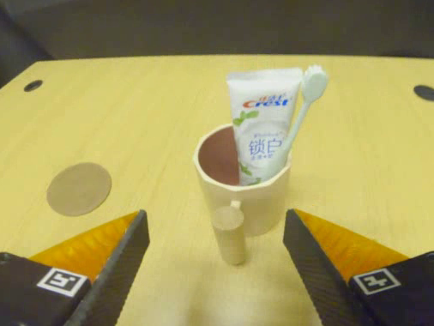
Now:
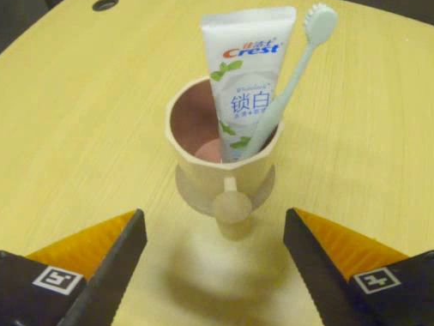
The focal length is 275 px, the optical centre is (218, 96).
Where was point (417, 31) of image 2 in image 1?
[274, 62]
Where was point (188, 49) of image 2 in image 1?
[77, 108]
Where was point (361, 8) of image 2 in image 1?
[222, 57]
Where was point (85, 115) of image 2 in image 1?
[9, 153]
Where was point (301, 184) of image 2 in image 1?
[126, 184]
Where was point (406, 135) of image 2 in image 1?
hidden
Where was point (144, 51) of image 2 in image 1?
[51, 113]
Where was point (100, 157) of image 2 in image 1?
[12, 175]
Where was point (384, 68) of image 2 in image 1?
[224, 98]
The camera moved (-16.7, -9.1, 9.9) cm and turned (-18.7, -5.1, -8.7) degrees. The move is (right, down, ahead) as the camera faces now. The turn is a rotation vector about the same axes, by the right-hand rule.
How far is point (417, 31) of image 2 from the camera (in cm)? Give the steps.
Match in image 1: (274, 62)
Lens distortion: too large to triangulate
Depth by eye ≈ 37.6 cm
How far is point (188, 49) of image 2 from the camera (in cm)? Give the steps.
Match in image 1: (77, 108)
Lens distortion: too large to triangulate
Depth by eye ≈ 35.8 cm
